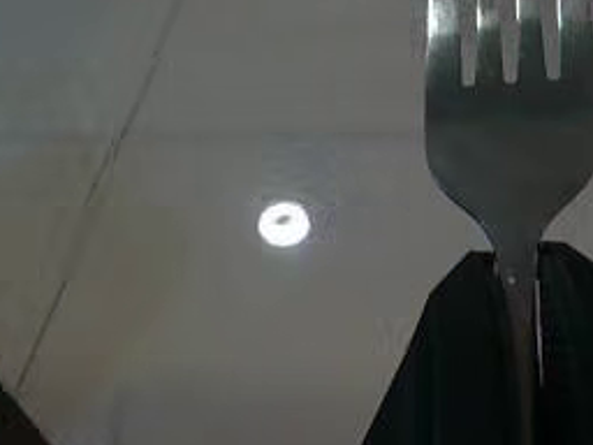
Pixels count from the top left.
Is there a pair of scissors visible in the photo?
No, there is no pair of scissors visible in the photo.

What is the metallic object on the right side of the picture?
The metallic object on the right side is a fork.

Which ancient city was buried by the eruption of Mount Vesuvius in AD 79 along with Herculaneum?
The ancient city of Pompeii was buried by that eruption.

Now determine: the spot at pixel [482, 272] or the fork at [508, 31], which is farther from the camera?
The fork at [508, 31]

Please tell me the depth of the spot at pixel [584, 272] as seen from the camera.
93 millimeters

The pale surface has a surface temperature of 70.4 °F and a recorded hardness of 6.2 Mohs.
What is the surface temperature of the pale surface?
70.4 °F

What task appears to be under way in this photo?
A gripper appears to be holding or moving a fork above a pale surface.

